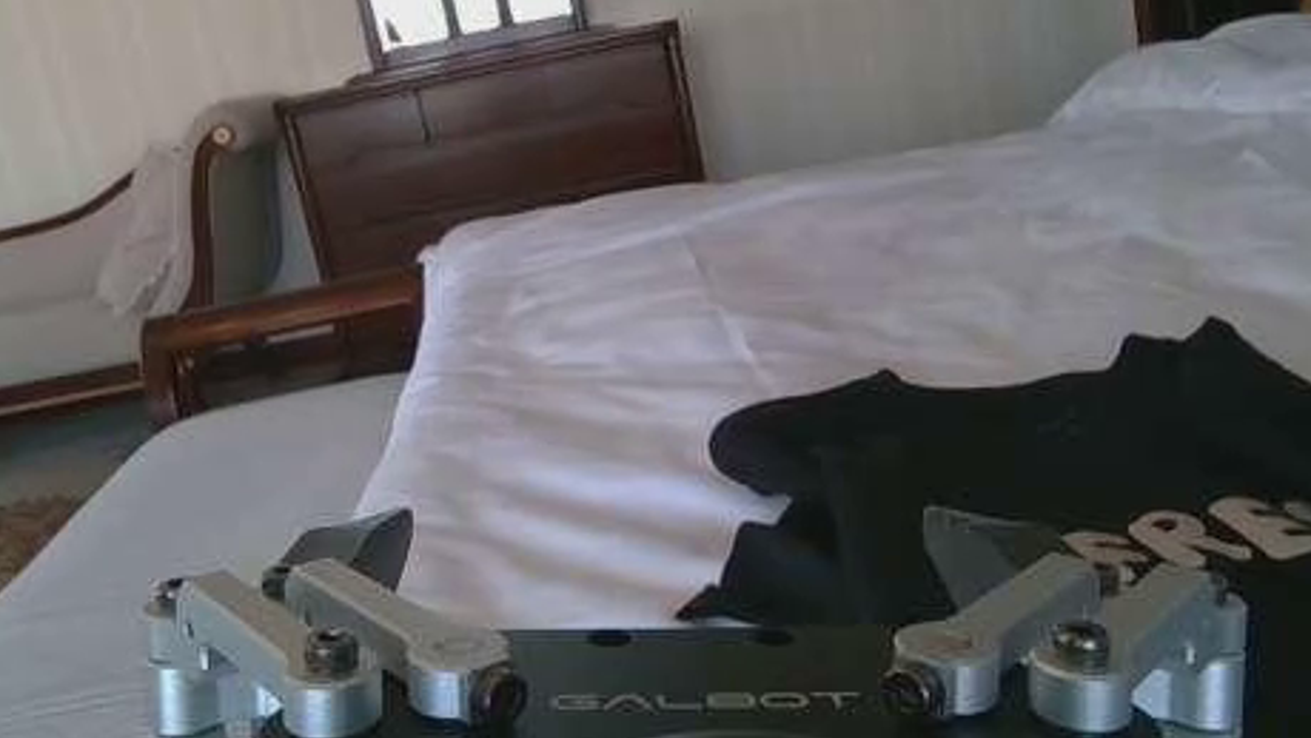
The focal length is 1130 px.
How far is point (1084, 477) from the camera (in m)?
0.574
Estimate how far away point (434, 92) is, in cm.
314.6
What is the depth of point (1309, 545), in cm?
47.3
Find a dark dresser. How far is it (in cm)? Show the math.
Location: (411, 152)
Edge pixels: (299, 194), (686, 85)
Apparent size = √((686 − 299)² + (194 − 85)²) = 402 px
Real size ≈ 113.4 cm
Depth = focal length × real size ÷ apparent size = 1130 × 113.4 ÷ 402 = 318.8 cm
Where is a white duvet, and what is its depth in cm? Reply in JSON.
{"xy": [1298, 180], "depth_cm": 101.5}
